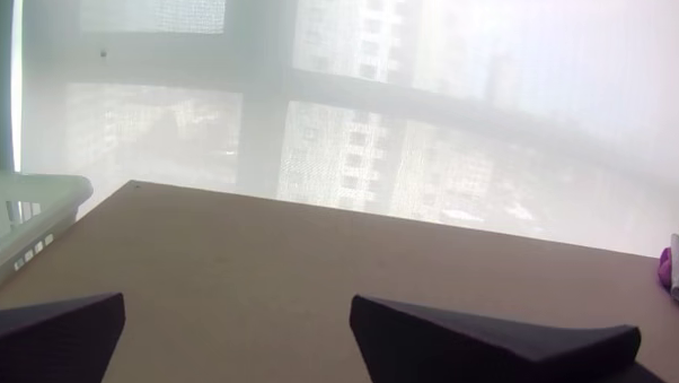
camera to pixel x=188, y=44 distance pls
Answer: Roughly 0.634 meters from the viewpoint.
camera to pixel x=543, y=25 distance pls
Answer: Roughly 0.668 meters from the viewpoint.
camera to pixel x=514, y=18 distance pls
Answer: Roughly 0.663 meters from the viewpoint.
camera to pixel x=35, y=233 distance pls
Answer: Roughly 0.300 meters from the viewpoint.
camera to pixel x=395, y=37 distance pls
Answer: Roughly 0.666 meters from the viewpoint.
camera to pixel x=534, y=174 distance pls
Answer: Roughly 0.771 meters from the viewpoint.
